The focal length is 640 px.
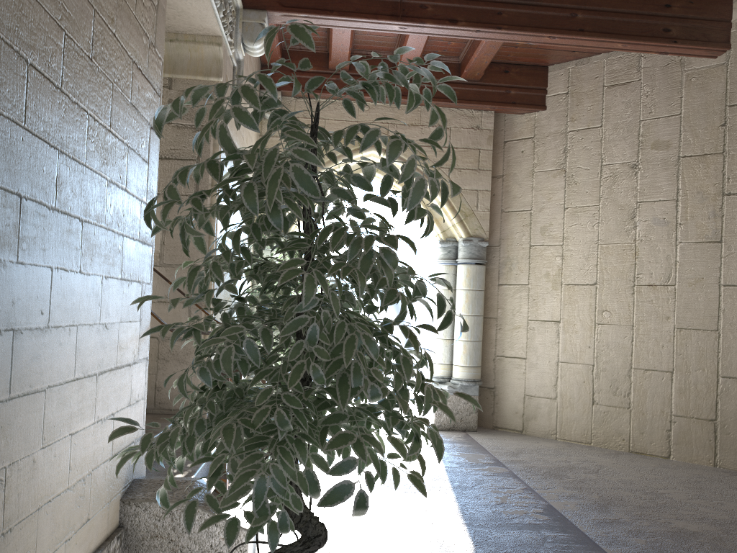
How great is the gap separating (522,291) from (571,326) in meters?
0.56

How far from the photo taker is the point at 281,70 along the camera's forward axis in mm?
5573

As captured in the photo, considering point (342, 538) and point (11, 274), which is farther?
point (342, 538)

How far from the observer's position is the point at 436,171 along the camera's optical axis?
135cm

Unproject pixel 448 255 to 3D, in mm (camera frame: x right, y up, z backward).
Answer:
(750, 469, -5955)

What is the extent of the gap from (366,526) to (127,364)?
60.6 inches

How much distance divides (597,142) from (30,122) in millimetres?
5005

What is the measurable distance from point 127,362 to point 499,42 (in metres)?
4.01

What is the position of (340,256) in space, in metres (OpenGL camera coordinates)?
(-0.05, 0.10, -1.23)

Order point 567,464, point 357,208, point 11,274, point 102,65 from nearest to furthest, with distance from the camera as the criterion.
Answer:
1. point 11,274
2. point 357,208
3. point 102,65
4. point 567,464

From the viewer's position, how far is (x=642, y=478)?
4309 millimetres

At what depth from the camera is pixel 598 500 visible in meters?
3.71

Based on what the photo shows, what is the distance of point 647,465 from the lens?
4.72 metres

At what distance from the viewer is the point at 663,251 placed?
506 cm

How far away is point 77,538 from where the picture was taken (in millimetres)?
1697

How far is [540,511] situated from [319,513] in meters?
1.29

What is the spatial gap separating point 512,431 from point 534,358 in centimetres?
71

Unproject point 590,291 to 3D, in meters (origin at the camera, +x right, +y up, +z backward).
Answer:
(1.89, 0.13, -5.43)

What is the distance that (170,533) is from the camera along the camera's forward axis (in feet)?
6.79

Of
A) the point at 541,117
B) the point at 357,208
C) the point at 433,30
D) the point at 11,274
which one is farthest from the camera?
the point at 541,117

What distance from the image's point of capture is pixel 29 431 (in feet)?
4.54

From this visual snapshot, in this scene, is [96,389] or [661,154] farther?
[661,154]
